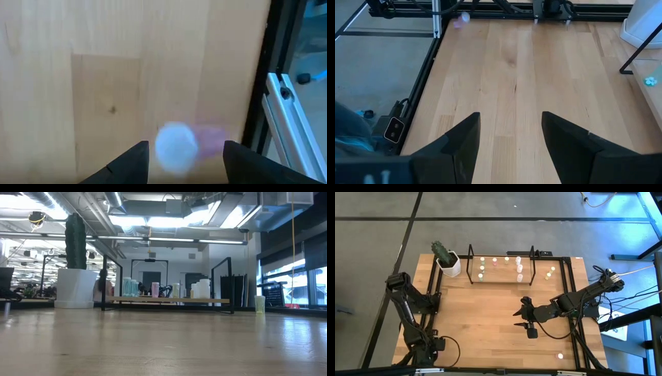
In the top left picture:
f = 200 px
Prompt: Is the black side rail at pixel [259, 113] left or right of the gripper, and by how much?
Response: 7.1 cm to the right

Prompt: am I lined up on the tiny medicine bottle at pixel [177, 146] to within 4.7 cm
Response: yes

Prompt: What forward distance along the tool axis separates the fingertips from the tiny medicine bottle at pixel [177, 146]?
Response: ~6.0 cm

